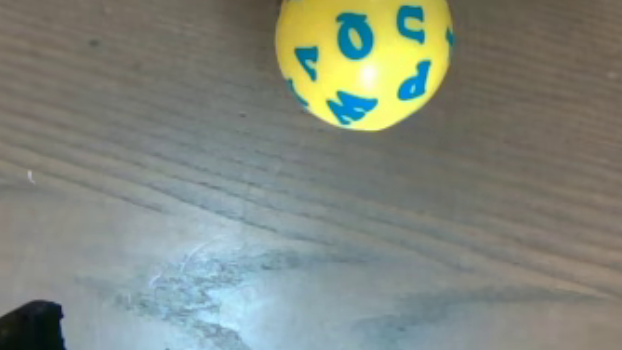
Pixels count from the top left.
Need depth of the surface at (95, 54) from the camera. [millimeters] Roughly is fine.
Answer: ~252 mm
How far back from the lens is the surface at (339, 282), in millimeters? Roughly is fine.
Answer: ~270 mm
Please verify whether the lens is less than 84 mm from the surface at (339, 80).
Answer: no
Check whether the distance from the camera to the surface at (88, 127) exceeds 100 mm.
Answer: yes
